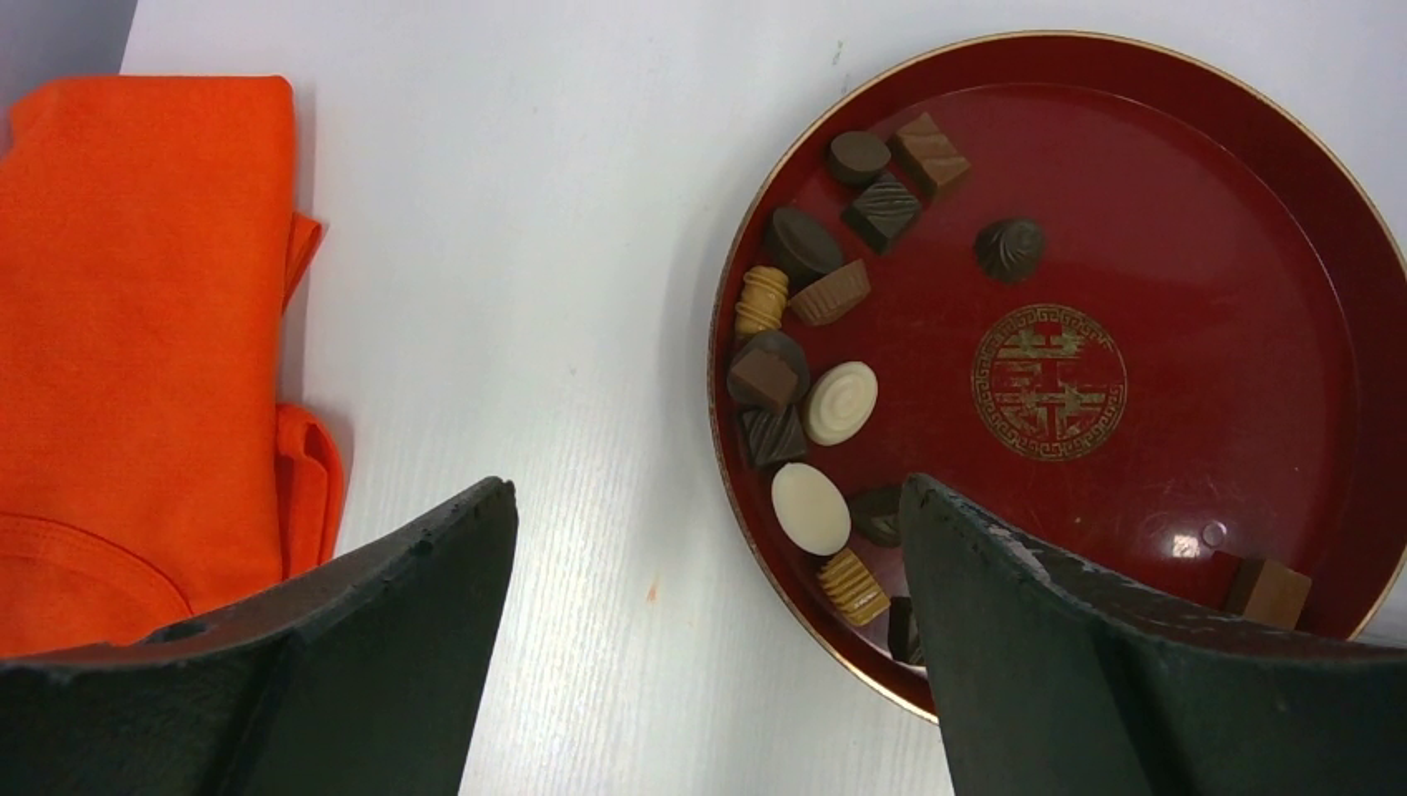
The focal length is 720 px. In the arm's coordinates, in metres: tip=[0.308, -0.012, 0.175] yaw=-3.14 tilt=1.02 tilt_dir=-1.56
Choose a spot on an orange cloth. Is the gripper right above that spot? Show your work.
Orange cloth: pixel (173, 476)
Where the gripper would land: (711, 496)
Gap right in the image ≈ -0.219 m
Gap up in the image ≈ 0.008 m
Image right, in the arm's axes = (cos(yaw), sin(yaw)) = (cos(-3.14), sin(-3.14)) = (-1.000, -0.002)
Image up, in the arm's axes = (-sin(yaw), cos(yaw)) = (0.002, -1.000)
Move = gap right × image right + gap up × image up = -0.219 × (-1.000, -0.002) + 0.008 × (0.002, -1.000) = (0.219, -0.008) m
Goal = tip + move = (0.308, -0.012) + (0.219, -0.008) = (0.527, -0.020) m
Length of the move = √(0.219² + (-0.008)²) = 0.219 m
Lined up (within 0.02 m)? 0.219 ≥ 0.02, so no
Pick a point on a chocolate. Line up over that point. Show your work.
Chocolate: pixel (881, 214)
Where the gripper would land: (711, 496)
Gap right in the image ≈ 0.074 m
Gap up in the image ≈ 0.120 m
Image right, in the arm's axes = (cos(yaw), sin(yaw)) = (cos(-3.14), sin(-3.14)) = (-1.000, -0.002)
Image up, in the arm's axes = (-sin(yaw), cos(yaw)) = (0.002, -1.000)
Move = gap right × image right + gap up × image up = 0.074 × (-1.000, -0.002) + 0.120 × (0.002, -1.000) = (-0.074, -0.120) m
Goal = tip + move = (0.308, -0.012) + (-0.074, -0.120) = (0.234, -0.132) m
Length of the move = √((-0.074)² + (-0.120)²) = 0.141 m
Lined up before the move (within 0.02 m)? 0.141 ≥ 0.02, so no
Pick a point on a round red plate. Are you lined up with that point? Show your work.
Round red plate: pixel (1218, 289)
Where the gripper would land: (711, 496)
Gap right in the image ≈ 0.230 m
Gap up in the image ≈ 0.092 m
Image right, in the arm's axes = (cos(yaw), sin(yaw)) = (cos(-3.14), sin(-3.14)) = (-1.000, -0.002)
Image up, in the arm's axes = (-sin(yaw), cos(yaw)) = (0.002, -1.000)
Move = gap right × image right + gap up × image up = 0.230 × (-1.000, -0.002) + 0.092 × (0.002, -1.000) = (-0.230, -0.092) m
Goal = tip + move = (0.308, -0.012) + (-0.230, -0.092) = (0.078, -0.104) m
Length of the move = √((-0.230)² + (-0.092)²) = 0.248 m
Lined up (within 0.02 m)? 0.248 ≥ 0.02, so no
